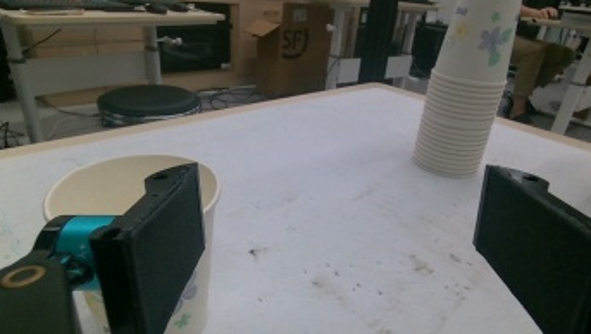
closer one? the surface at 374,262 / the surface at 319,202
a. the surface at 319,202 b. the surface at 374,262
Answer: b.
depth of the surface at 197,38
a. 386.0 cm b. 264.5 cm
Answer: b.
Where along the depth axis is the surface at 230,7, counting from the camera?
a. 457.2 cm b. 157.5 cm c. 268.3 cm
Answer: c.
